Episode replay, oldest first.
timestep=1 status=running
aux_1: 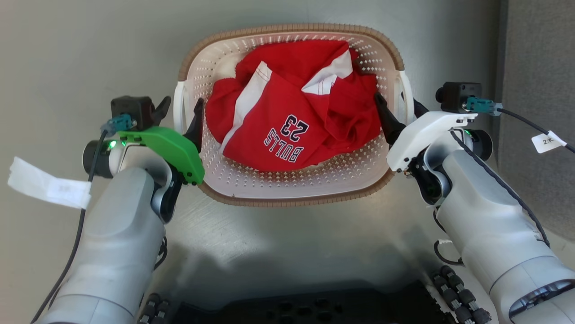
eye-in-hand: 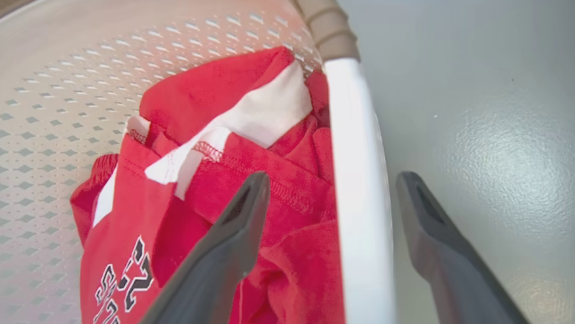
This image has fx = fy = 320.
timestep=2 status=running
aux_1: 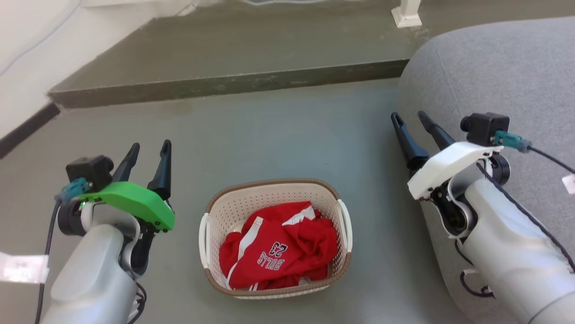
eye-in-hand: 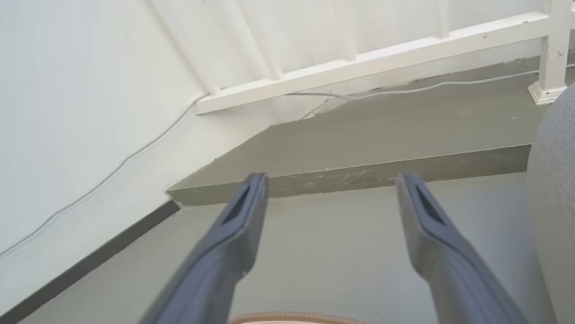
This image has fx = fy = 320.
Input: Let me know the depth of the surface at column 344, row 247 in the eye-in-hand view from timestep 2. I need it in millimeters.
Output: It's roughly 631 millimeters from the lens.
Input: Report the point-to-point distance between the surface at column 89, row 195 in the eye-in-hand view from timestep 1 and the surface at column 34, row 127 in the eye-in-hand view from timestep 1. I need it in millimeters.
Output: It comes to 60 millimeters.
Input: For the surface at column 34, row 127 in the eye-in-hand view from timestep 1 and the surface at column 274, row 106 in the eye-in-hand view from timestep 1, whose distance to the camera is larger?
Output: The surface at column 34, row 127 in the eye-in-hand view from timestep 1, it's more distant.
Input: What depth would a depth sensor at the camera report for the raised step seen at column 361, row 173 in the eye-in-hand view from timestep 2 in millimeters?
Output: It's about 699 millimeters away.
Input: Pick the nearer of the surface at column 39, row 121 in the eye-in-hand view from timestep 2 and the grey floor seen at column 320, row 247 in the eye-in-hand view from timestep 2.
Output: The grey floor seen at column 320, row 247 in the eye-in-hand view from timestep 2.
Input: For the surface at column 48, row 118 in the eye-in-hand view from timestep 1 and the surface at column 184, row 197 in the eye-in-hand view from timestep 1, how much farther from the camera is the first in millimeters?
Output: Roughly 93 millimeters.
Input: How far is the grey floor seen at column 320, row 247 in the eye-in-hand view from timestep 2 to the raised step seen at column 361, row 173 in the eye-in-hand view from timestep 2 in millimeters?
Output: Somewhere around 182 millimeters.
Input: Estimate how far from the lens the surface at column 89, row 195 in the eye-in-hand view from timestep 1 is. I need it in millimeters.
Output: 263 millimeters.
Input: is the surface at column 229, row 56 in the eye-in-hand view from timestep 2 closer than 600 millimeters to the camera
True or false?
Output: false
